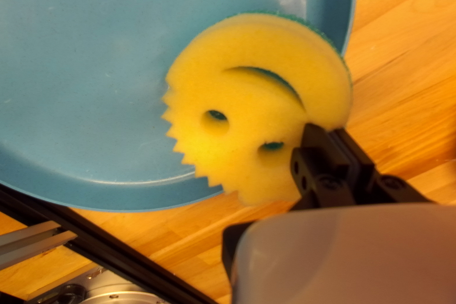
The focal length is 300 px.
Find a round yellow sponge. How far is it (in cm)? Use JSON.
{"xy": [272, 56], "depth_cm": 13.1}
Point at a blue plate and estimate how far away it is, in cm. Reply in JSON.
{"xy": [74, 101], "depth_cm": 19.5}
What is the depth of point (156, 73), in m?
0.190
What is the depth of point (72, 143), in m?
0.214
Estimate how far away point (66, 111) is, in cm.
19.9
